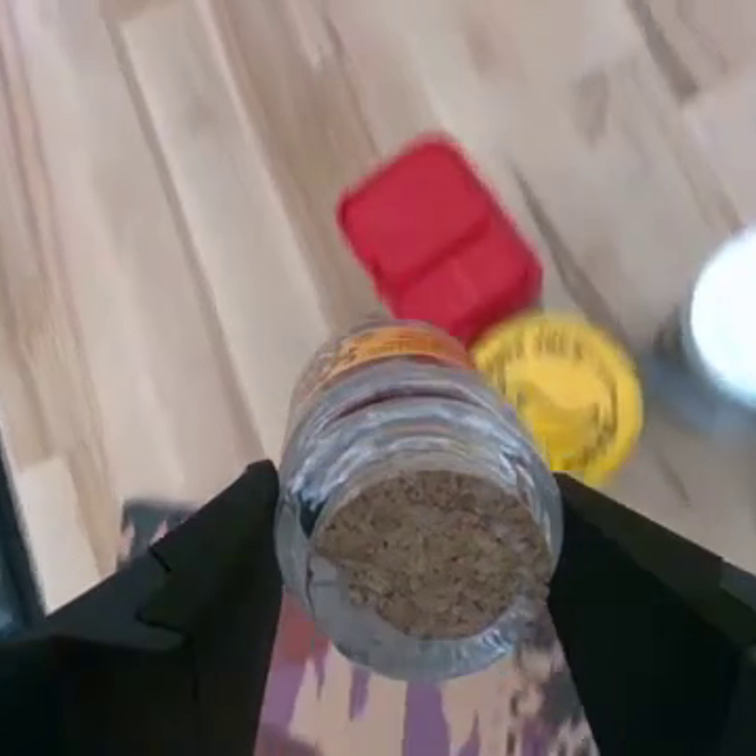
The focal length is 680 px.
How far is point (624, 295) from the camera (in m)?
0.276
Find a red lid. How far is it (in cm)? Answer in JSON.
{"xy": [448, 261], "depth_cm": 21.5}
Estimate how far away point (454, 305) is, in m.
0.213
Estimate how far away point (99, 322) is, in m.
0.349
